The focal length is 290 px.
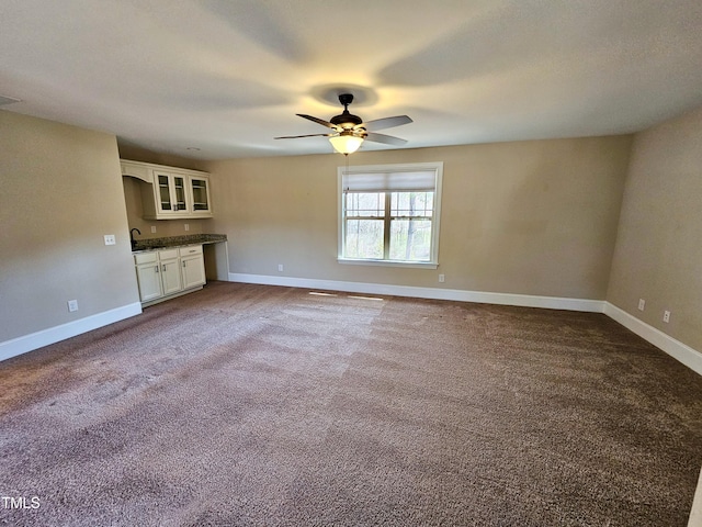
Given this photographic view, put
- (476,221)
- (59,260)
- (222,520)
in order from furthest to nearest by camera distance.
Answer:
(476,221) > (59,260) > (222,520)

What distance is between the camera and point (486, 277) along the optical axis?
14.5 feet

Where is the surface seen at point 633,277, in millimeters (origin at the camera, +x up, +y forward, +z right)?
(-165, 3453, 3407)

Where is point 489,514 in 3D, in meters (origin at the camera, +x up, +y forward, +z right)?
(-1.21, 1.38, 0.67)

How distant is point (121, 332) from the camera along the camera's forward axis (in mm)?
3453

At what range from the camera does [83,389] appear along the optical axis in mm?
2354

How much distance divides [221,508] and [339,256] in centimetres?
396

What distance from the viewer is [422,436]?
1.87 meters

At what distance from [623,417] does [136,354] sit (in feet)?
13.8

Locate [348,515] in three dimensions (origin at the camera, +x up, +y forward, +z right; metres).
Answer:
(-1.21, 1.38, -0.01)

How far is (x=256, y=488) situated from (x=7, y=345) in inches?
126

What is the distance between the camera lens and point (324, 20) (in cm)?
147

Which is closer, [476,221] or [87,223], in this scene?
[87,223]

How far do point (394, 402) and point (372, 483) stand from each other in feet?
2.32

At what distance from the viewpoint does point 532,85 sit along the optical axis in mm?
2182

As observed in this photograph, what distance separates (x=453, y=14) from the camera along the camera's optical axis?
1418 mm

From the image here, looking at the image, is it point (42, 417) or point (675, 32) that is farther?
point (42, 417)

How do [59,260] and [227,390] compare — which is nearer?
[227,390]

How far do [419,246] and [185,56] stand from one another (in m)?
3.78

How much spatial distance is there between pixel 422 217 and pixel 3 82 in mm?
4528

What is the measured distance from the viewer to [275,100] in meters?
2.51

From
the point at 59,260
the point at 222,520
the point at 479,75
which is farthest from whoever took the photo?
the point at 59,260

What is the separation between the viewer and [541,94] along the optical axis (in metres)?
2.37
